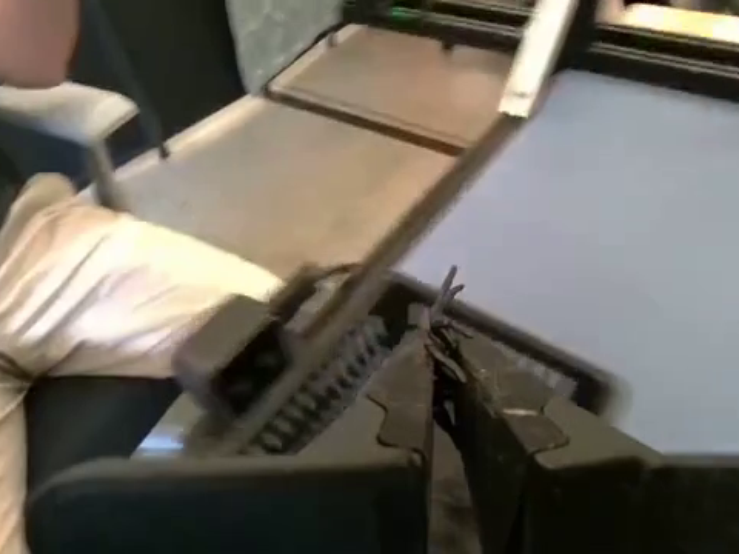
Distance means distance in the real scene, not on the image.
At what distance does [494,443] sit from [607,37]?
50.4 centimetres

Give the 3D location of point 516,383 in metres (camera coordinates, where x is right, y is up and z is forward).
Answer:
(0.023, -0.017, 0.077)

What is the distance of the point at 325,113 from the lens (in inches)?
79.85

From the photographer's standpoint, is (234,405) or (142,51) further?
(142,51)

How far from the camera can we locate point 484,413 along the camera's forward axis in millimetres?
77

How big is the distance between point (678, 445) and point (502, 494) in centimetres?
19.9

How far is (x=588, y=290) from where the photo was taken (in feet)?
0.938

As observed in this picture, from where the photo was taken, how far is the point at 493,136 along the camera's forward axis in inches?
15.75

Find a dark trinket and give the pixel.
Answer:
(447,293)

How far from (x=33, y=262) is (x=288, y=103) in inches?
64.24

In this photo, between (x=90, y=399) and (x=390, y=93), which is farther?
(x=390, y=93)

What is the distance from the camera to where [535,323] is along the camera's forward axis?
27.4cm

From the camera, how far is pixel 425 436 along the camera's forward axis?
64 millimetres

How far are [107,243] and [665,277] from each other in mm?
658

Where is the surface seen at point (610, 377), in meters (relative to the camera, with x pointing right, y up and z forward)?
(0.092, -0.038, 0.185)

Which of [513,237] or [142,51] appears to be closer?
[513,237]

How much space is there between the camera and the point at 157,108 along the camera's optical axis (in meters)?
1.861

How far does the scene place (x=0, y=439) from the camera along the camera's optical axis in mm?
541
